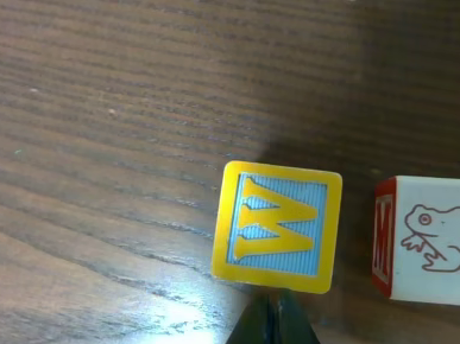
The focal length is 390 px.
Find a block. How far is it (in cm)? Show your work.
Position in the image: (276, 233)
Edge pixels: (218, 219), (336, 234)
Size in the image = sqrt((336 - 218)^2 + (234 - 219)^2) = 119 px
True size: about 2.9 cm
Depth = focal length * true size / size in the image = 390 * 2.9 / 119 = 9.5 cm
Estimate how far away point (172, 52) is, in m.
0.133
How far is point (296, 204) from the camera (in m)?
0.094
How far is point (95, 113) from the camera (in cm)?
13.4
